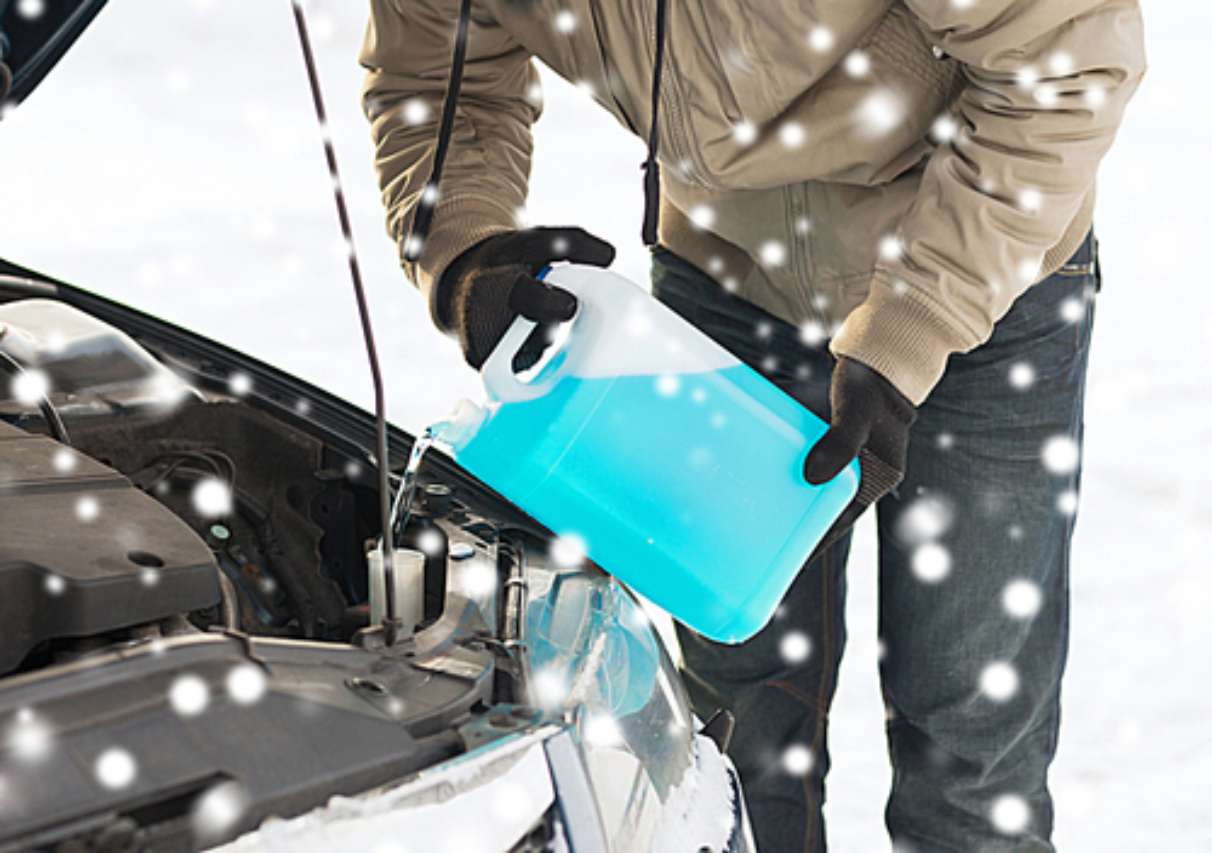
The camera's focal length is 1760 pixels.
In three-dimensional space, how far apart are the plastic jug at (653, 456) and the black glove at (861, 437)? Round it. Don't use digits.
sixteen centimetres
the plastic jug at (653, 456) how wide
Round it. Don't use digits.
eighteen centimetres
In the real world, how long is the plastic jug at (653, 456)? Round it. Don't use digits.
twenty-eight centimetres
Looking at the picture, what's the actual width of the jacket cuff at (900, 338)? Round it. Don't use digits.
eight centimetres
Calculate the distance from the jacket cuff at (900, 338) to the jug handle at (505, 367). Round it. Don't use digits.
thirty centimetres
